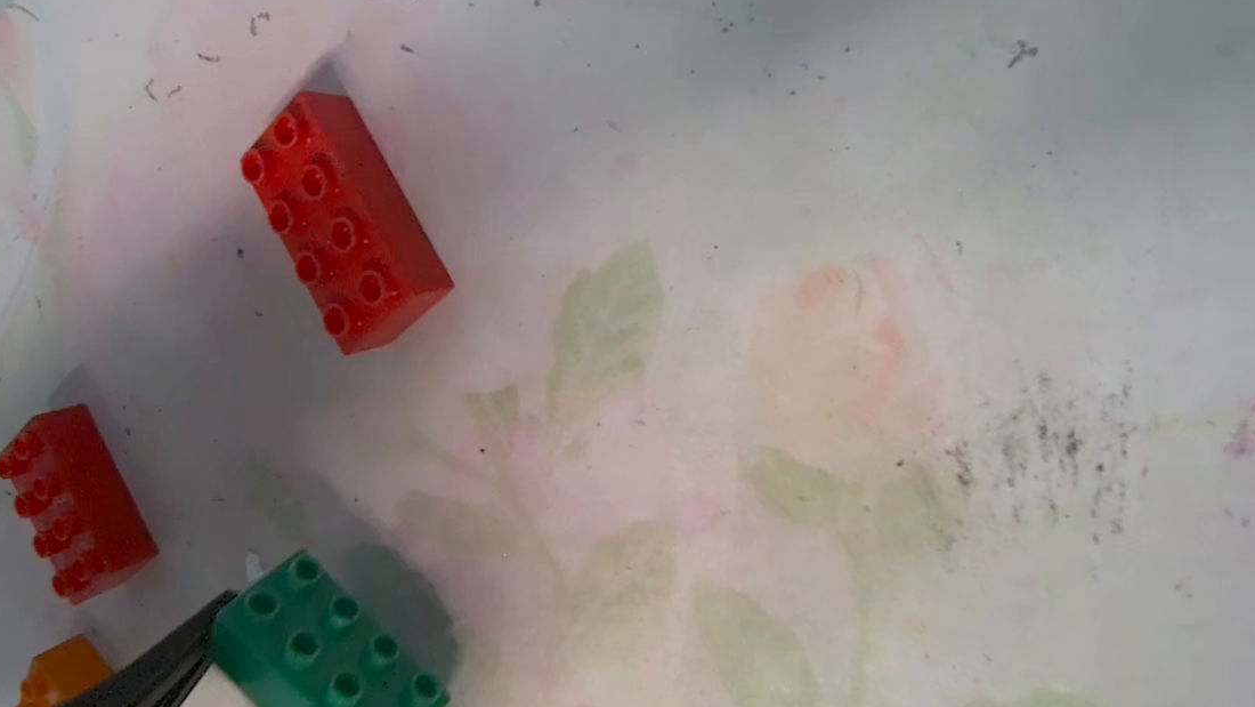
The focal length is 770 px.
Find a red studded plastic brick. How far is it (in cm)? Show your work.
Position in the image: (346, 238)
Edge pixels: (286, 250), (400, 187)
Span in the image = √((400 − 286)² + (250 − 187)²) = 130 px
Physical span ≈ 3.7 cm
Depth = focal length × physical span ÷ span in the image = 770 × 3.7 ÷ 130 = 21.9 cm
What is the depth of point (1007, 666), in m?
0.181
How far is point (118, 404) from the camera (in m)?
0.307
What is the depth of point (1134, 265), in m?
0.160
